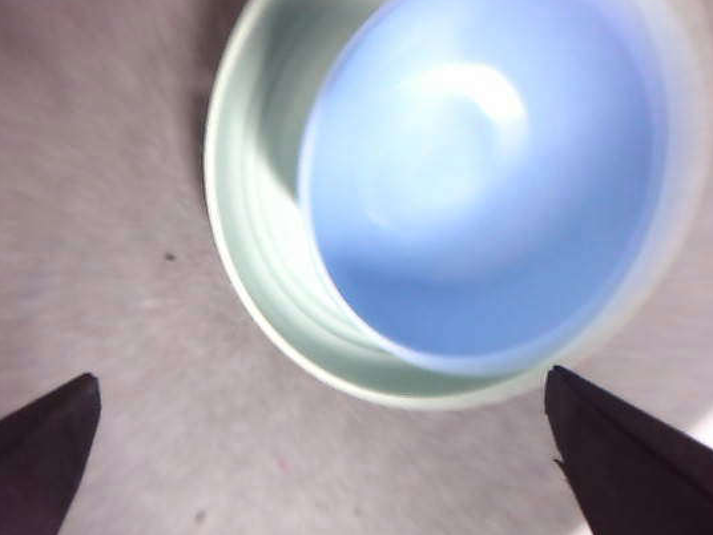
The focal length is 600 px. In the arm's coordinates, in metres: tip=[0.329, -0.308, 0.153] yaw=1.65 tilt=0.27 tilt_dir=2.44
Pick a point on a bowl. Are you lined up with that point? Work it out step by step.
Bowl: pixel (488, 161)
Going straight down, the gripper lands at: (271, 271)
Offset right in the picture ≈ 0.092 m
Offset up in the picture ≈ 0.041 m
Picture right, in the arm's axes = (cos(yaw), sin(yaw)) = (cos(1.65), sin(1.65)) = (-0.079, 0.997)
Picture up, in the arm's axes = (-sin(yaw), cos(yaw)) = (-0.997, -0.079)
Move = offset right × picture right + offset up × picture up = 0.092 × (-0.079, 0.997) + 0.041 × (-0.997, -0.079) = (-0.048, 0.088) m
Target = tip + move = (0.329, -0.308) + (-0.048, 0.088) = (0.281, -0.220) m
Length of the move = √((-0.048)² + 0.088²) = 0.100 m
Lined up (within 0.02 m)? 0.100 ≥ 0.02, so no
